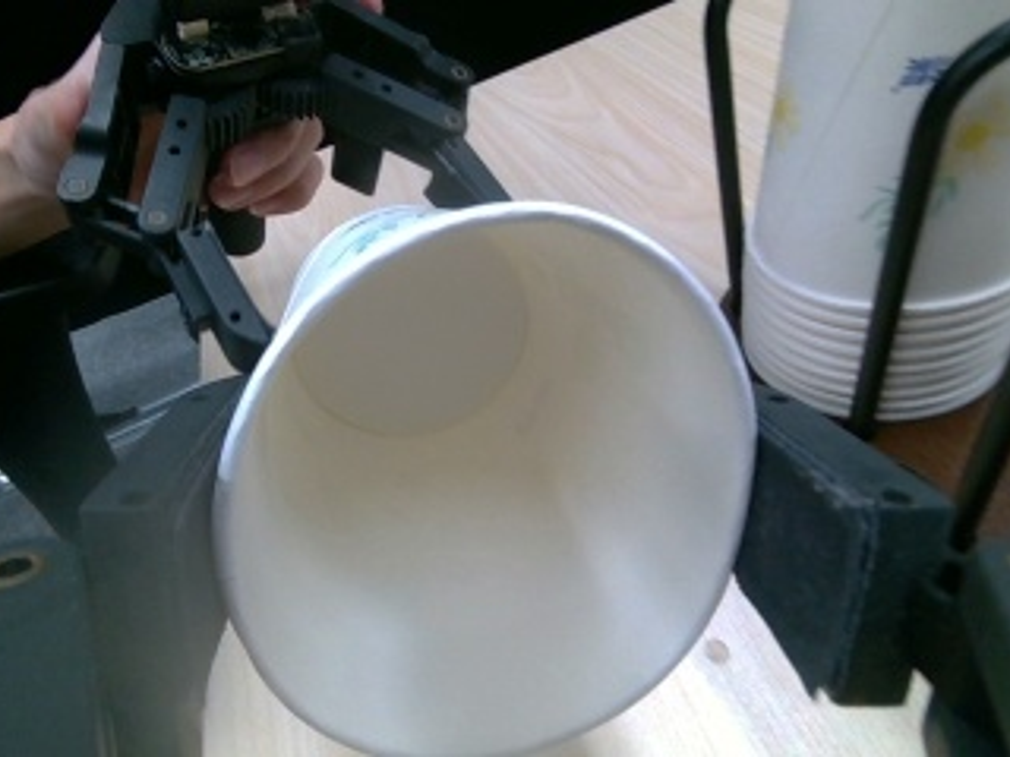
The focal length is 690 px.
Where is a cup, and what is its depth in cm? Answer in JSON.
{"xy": [484, 465], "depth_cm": 14.2}
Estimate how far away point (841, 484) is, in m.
0.070
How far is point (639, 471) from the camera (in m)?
0.100
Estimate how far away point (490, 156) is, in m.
0.405
